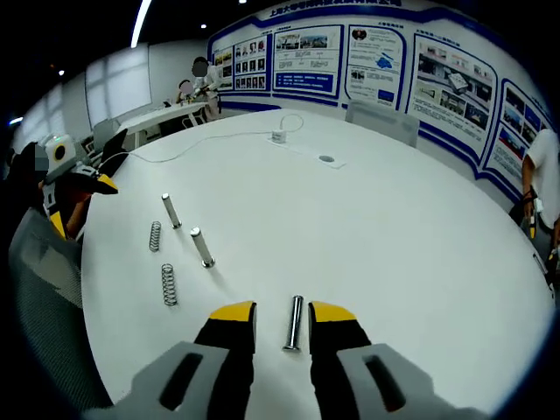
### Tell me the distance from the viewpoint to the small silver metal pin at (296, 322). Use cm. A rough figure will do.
Roughly 15 centimetres.

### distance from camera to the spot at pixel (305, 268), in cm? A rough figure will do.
About 21 centimetres from the camera.

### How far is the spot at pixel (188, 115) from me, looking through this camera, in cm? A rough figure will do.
Approximately 176 centimetres.

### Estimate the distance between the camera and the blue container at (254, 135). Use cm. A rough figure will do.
I can't spot any blue container.

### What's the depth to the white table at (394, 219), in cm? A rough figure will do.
It's roughly 29 centimetres from the lens.

